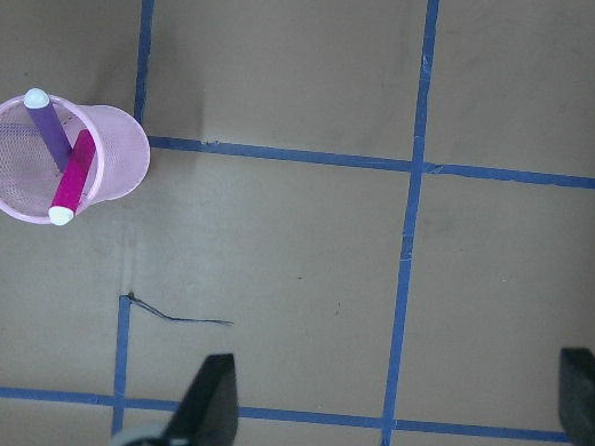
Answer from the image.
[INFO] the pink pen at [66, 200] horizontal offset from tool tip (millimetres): 208 to the left
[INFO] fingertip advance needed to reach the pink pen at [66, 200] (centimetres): 20.3
